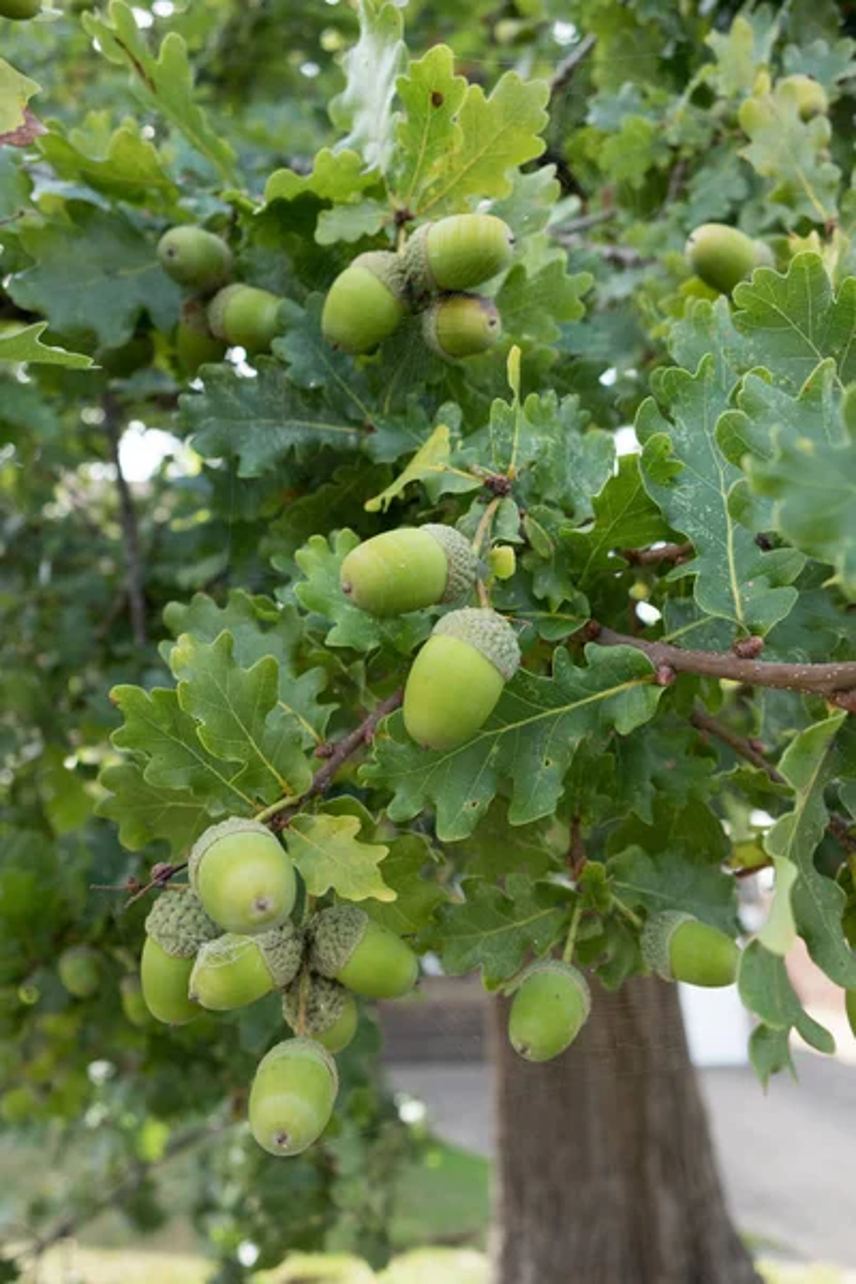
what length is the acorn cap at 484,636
16 mm
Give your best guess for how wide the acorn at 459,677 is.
17 mm
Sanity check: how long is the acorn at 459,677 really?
28 mm
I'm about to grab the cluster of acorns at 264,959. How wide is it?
57 mm
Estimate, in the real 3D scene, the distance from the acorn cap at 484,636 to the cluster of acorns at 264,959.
75 mm
